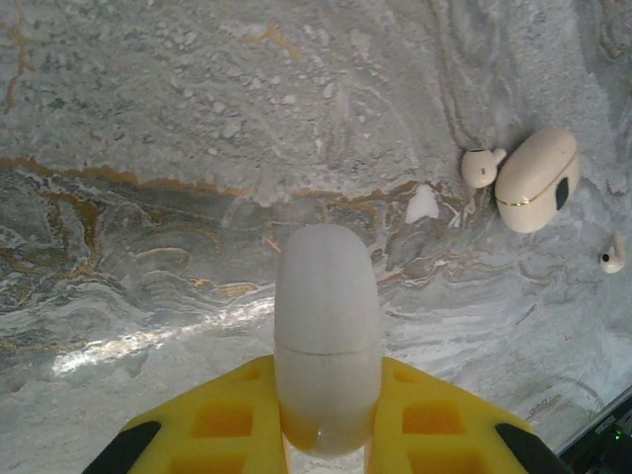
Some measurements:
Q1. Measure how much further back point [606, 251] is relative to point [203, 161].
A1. Point [606, 251] sits 19.3 centimeters further back.

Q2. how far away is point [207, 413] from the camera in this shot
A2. It's roughly 6.7 centimeters from the lens.

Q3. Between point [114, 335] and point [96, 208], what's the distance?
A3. approx 4.1 centimeters

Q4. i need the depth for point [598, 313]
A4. Looks like 34.6 centimeters.

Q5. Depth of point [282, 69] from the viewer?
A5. It's 12.5 centimeters away.

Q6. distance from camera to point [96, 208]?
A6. Approximately 10.8 centimeters.

